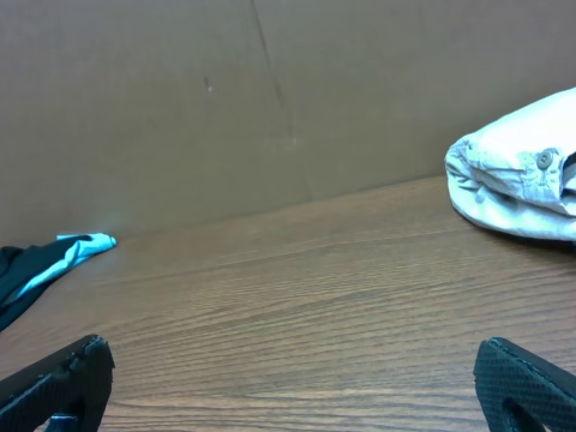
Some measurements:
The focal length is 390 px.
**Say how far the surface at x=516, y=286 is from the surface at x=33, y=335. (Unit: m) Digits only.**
0.59

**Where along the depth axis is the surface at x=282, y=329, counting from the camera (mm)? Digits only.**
392

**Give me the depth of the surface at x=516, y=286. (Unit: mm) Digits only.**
349

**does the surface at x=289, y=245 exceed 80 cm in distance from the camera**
no

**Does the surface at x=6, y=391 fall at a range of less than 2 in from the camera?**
no

